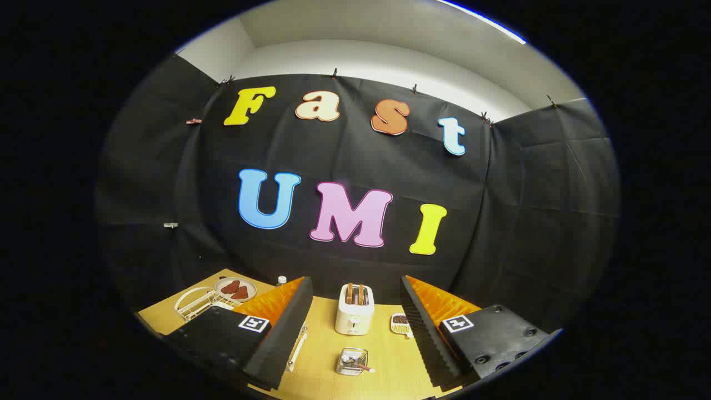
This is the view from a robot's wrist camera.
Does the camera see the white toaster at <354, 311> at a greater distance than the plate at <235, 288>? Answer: no
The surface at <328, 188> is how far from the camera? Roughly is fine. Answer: Close to 81 cm.
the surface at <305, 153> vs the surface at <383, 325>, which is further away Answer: Looks like the surface at <305, 153>.
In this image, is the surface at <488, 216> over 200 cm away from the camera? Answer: no
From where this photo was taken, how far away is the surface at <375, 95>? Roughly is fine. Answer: Around 81 cm.
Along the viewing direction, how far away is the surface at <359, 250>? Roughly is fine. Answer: About 84 cm from the camera.
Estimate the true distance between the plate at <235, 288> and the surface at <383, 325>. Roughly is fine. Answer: About 66 cm apart.
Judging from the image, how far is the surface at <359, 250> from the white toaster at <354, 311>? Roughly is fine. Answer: Around 38 cm, point to point.
